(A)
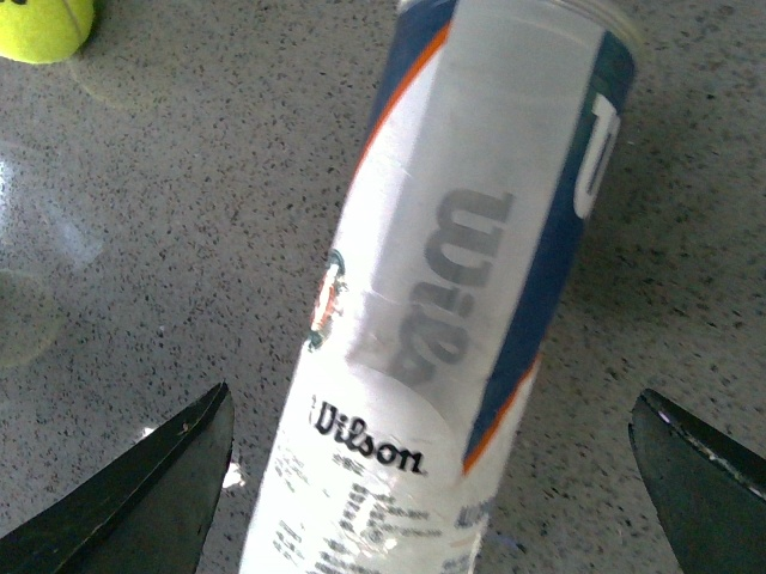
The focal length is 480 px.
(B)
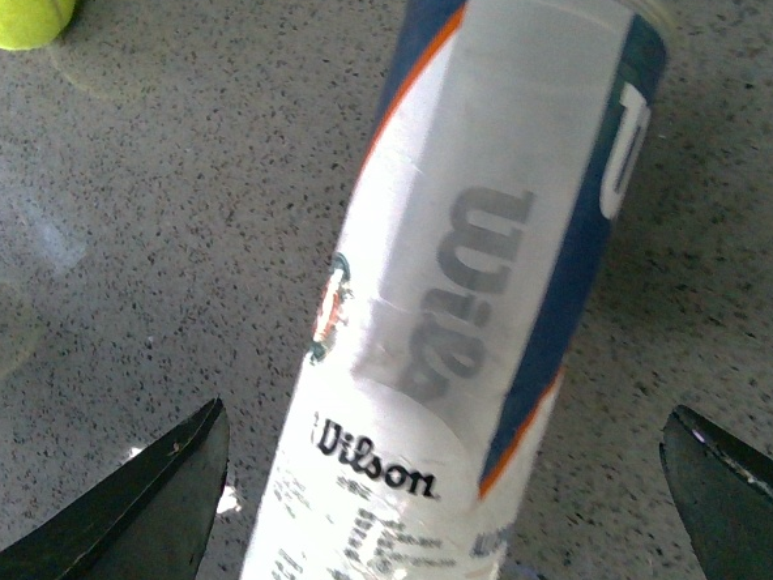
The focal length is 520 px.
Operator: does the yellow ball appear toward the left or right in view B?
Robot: Left.
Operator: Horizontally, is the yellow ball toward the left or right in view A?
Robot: Left.
